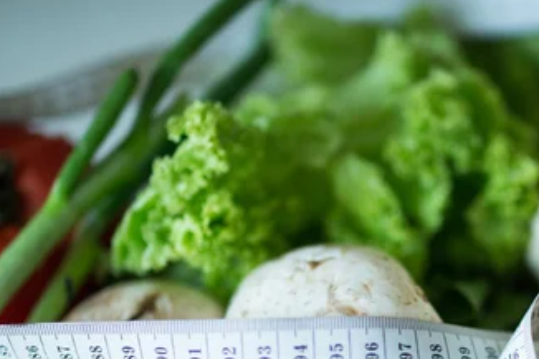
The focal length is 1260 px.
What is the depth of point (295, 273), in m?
0.381
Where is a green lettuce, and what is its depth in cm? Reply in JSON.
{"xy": [344, 162], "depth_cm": 46.2}
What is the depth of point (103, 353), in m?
0.367
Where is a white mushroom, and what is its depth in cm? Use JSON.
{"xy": [334, 298], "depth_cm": 36.8}
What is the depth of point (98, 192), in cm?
42.7
